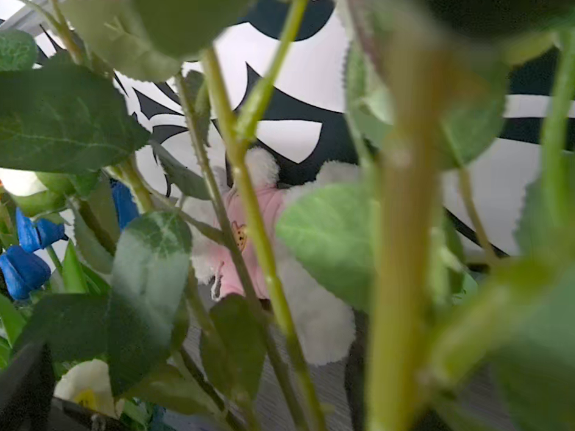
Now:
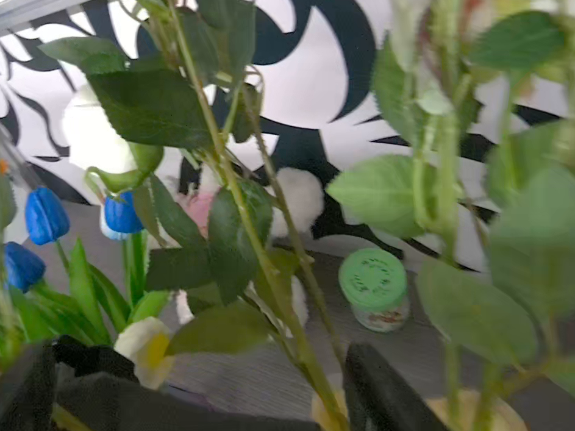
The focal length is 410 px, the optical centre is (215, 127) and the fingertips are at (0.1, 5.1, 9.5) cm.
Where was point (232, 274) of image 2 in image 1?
[135, 343]
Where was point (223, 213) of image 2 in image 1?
[130, 257]
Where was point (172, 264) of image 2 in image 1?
[61, 320]
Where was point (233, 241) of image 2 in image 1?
[142, 297]
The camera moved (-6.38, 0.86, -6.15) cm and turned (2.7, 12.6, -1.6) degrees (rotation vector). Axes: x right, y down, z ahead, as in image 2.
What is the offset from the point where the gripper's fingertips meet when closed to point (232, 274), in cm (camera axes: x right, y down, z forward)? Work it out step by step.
Match in image 1: (135, 343)
Lens distortion: small
Corrected for the turn = (135, 343) rotated by (-2.7, -12.6, 1.6) degrees = (25, 382)
Disparity in x = 25 − 232 = -207 px
Pixels from centre = 25 − 215 = -190 px
Depth = (focal length × move right − pixels from centre × move ahead) ÷ disparity = (410 × (-6.38) − (-190) × (-6.15)) ÷ (-207) = (-2615.8 − 1168.5) ÷ (-207) = -3784.3 ÷ (-207) = 18.3 cm
Right of the camera ≈ 0.7 cm
Down from the camera ≈ 6.1 cm
Offset = (right, down, depth) − fingertips = (0.7, 6.1, 18.3) − (0.1, 5.1, 9.5) = (0.6, 1.0, 8.8) cm
Would the fingertips close on that exact spot? no
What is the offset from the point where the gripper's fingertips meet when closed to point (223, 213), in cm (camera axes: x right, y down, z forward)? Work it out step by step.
Match in image 1: (130, 257)
Lens distortion: small
Corrected for the turn = (130, 257) rotated by (-2.7, -12.6, 1.6) degrees = (23, 286)
Disparity in x = 23 − 223 = -200 px
Pixels from centre = 23 − 215 = -192 px
Depth = (focal length × move right − pixels from centre × move ahead) ÷ disparity = (410 × (-6.38) − (-192) × (-6.15)) ÷ (-200) = (-2615.8 − 1180.8) ÷ (-200) = -3796.6 ÷ (-200) = 19.0 cm
Right of the camera ≈ 0.4 cm
Down from the camera ≈ 3.7 cm
Offset = (right, down, depth) − fingertips = (0.4, 3.7, 19.0) − (0.1, 5.1, 9.5) = (0.3, -1.4, 9.5) cm
Would the fingertips close on that exact spot? no
